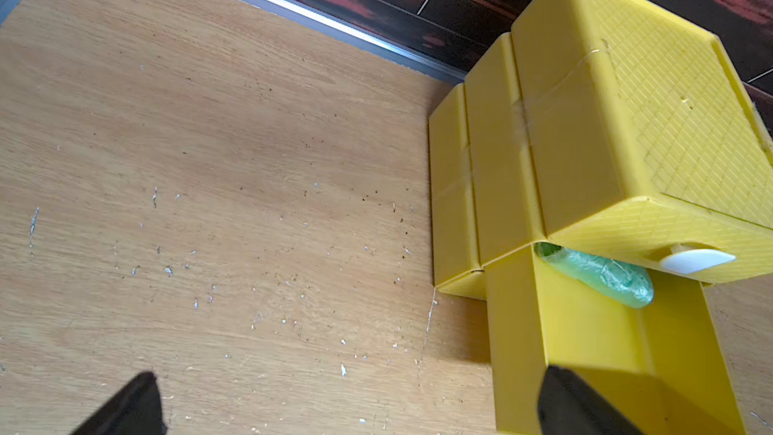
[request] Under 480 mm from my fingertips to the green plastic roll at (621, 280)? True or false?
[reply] True
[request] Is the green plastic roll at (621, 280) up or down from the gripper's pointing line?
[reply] Down
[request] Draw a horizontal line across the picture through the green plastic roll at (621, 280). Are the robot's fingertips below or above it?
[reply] Below
